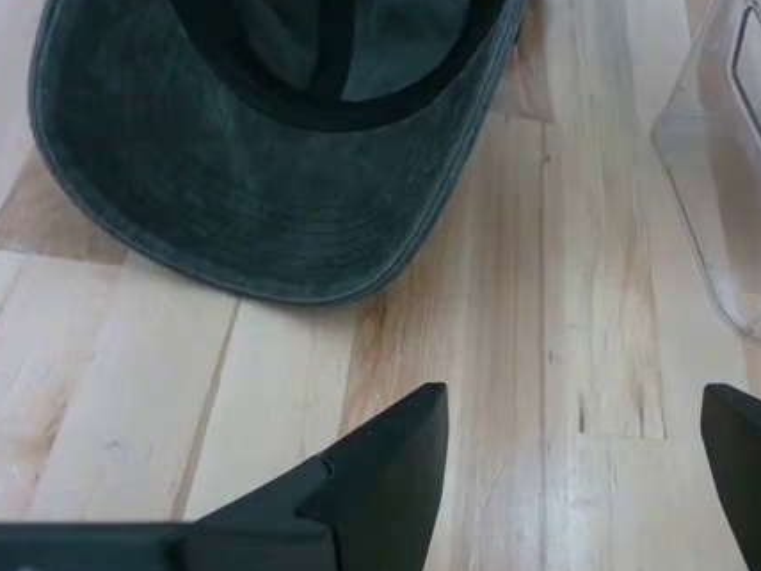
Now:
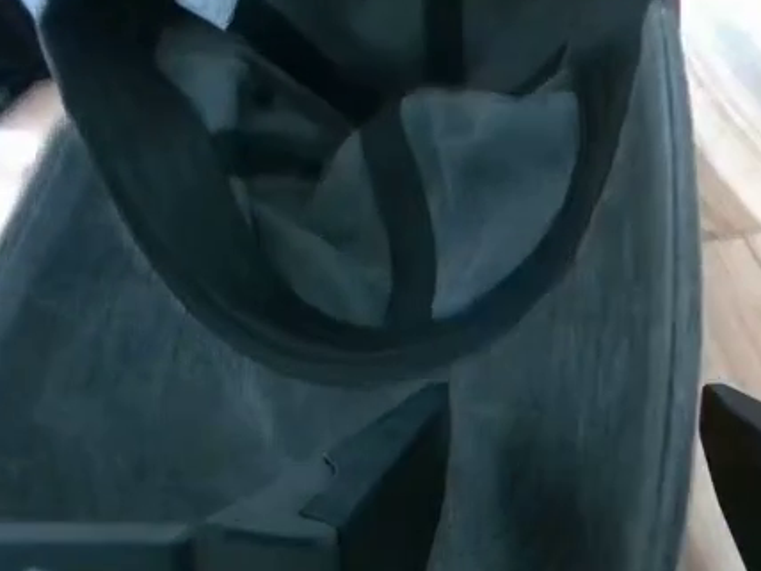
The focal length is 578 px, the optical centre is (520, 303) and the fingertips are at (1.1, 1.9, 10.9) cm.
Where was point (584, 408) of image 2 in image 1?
[414, 172]
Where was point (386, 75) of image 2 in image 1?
out of view
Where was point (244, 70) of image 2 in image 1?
out of view
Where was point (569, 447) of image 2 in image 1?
[402, 188]
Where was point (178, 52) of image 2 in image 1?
out of view
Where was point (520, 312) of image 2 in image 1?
[395, 118]
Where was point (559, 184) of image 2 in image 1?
[442, 50]
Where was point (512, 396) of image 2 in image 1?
[380, 159]
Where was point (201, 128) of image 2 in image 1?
out of view
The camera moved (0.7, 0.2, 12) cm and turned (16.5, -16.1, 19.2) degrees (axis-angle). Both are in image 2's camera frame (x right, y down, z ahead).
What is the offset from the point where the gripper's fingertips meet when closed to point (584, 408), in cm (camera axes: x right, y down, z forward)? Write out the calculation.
Match in image 1: (414, 172)
Lens distortion: small
With the camera's turn undone = (414, 172) rotated by (-16.5, 16.1, -19.2) degrees = (568, 353)
Disparity in y = 353 - 408 = -55 px
Pixels from centre = 353 - 303 = 50 px
Depth = (focal length * move down - pixels from centre * move ahead) / disparity = (578 * 0.2 - 50 * 12) / (-55) = (115.6 - 600) / (-55) = -484.4 / (-55) = 8.8 cm
Right of the camera = (x - centre x) * depth / focal length = (584 - 520) * 8.8 / 578 = 1.0 cm
Down from the camera = (y - centre y) * depth / focal length = (408 - 303) * 8.8 / 578 = 1.6 cm
From the fingertips = (right, down, depth) - fingertips = (1.0, 1.6, 8.8) - (1.1, 1.9, 10.9) = (-0.1, -0.3, -2.1) cm
Would closing now pinch that exact spot? yes
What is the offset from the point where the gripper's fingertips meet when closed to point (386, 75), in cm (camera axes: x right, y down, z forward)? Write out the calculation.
Match in image 1: out of view, so can't triangulate
Estimated depth ≈ 24.3 cm
Right of the camera = (x - centre x) * depth / focal length = (386 - 520) * 24.3 / 578 = -5.6 cm
Down from the camera = (y - centre y) * depth / focal length = (75 - 303) * 24.3 / 578 = -9.6 cm
From the fingertips = (right, down, depth) - fingertips = (-5.6, -9.6, 24.3) - (1.1, 1.9, 10.9) = (-6.7, -11.5, 13.4) cm
Would closing now pinch that exact spot? no
